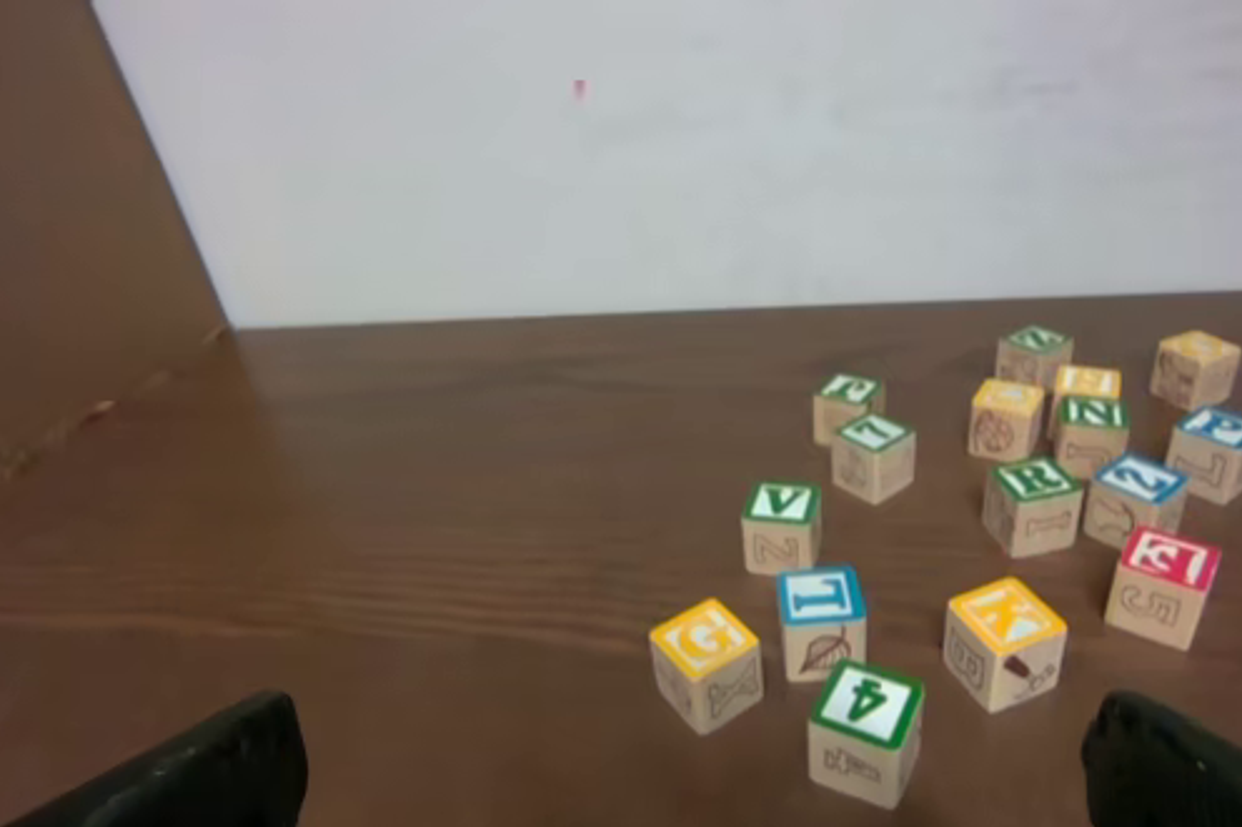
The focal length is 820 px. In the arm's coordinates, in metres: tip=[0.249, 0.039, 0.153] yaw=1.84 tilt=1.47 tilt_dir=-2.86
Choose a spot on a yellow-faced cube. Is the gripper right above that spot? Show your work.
Yellow-faced cube: pixel (1007, 404)
Going straight down, the gripper lands: below the picture
Error right in the picture ≈ 0.148 m
Error up in the picture ≈ 0.296 m
Picture right, in the arm's axes = (cos(yaw), sin(yaw)) = (cos(1.84), sin(1.84)) = (-0.266, 0.964)
Picture up, in the arm's axes = (-sin(yaw), cos(yaw)) = (-0.964, -0.266)
Move = error right × picture right + error up × picture up = 0.148 × (-0.266, 0.964) + 0.296 × (-0.964, -0.266) = (-0.325, 0.064) m
Target = tip + move = (0.249, 0.039) + (-0.325, 0.064) = (-0.076, 0.103) m
Distance to move = √((-0.325)² + 0.064²) = 0.331 m
Lined up (within 0.02 m)? 0.331 ≥ 0.02, so no
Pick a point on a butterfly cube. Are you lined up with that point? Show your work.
Butterfly cube: pixel (872, 700)
Going straight down, the gripper lands: below the picture
Error right in the picture ≈ 0.048 m
Error up in the picture ≈ 0.118 m
Picture right, in the arm's axes = (cos(yaw), sin(yaw)) = (cos(1.84), sin(1.84)) = (-0.266, 0.964)
Picture up, in the arm's axes = (-sin(yaw), cos(yaw)) = (-0.964, -0.266)
Move = error right × picture right + error up × picture up = 0.048 × (-0.266, 0.964) + 0.118 × (-0.964, -0.266) = (-0.127, 0.015) m
Target = tip + move = (0.249, 0.039) + (-0.127, 0.015) = (0.122, 0.054) m
Distance to move = √((-0.127)² + 0.015²) = 0.128 m
Lined up (within 0.02 m)? 0.128 ≥ 0.02, so no
